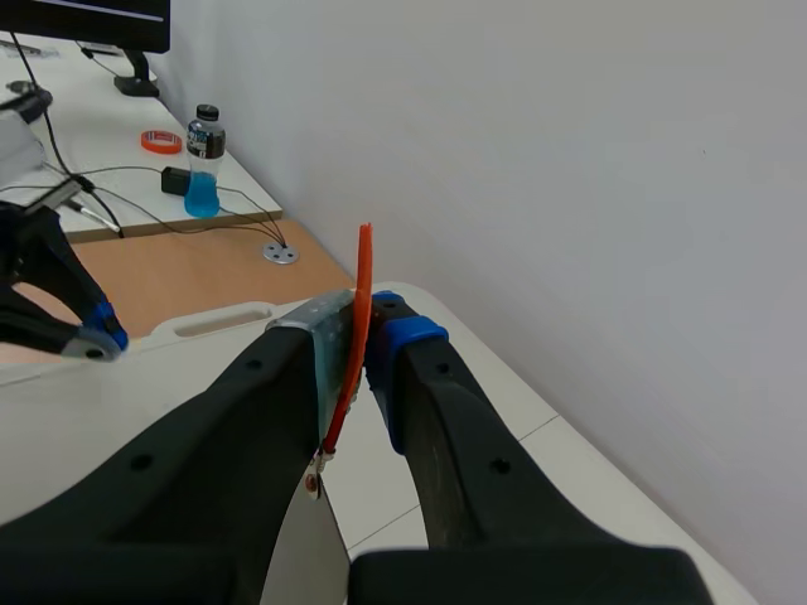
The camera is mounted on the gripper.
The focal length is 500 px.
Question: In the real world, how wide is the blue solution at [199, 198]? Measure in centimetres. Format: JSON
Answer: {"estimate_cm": 6.1}

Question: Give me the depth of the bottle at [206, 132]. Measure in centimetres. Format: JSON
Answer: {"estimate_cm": 91.5}

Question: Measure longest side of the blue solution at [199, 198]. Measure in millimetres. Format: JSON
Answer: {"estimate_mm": 92}

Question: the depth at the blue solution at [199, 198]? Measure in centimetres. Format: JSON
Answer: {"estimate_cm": 100.5}

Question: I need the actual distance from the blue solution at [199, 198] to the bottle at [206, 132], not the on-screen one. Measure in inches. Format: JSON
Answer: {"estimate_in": 5.8}

